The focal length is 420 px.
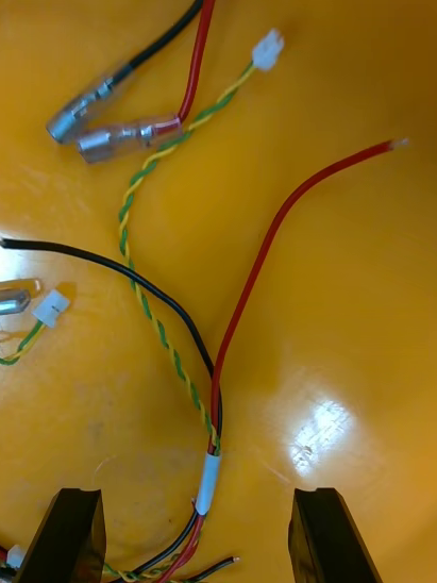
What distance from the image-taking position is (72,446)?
125 mm

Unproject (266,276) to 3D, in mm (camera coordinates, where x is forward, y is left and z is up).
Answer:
(107, -12, 4)

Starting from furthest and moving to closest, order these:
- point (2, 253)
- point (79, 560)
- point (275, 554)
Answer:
point (275, 554)
point (2, 253)
point (79, 560)

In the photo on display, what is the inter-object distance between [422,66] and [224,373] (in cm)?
8.6

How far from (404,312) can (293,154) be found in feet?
0.168

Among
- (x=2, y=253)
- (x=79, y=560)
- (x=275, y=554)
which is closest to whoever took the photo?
(x=79, y=560)

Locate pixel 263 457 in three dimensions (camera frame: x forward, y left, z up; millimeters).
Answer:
(130, -14, -52)

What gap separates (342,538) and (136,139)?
9.3 centimetres

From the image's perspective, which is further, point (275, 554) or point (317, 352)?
point (275, 554)

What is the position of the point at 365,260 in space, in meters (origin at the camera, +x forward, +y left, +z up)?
(0.106, -0.036, 0.008)

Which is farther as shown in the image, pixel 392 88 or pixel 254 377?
pixel 254 377

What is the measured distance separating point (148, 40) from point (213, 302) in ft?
0.198

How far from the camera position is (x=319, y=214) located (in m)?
0.101

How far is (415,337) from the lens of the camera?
11.6cm

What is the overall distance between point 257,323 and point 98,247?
45 mm

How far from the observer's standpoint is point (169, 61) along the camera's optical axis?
8.6 centimetres

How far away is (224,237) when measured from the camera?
0.102 m

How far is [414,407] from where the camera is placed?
0.125 m

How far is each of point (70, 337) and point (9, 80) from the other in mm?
62

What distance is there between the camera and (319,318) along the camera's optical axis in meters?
0.112

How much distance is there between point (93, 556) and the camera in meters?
0.090

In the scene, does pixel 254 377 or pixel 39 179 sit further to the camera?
pixel 254 377

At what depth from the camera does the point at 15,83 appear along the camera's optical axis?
0.285ft
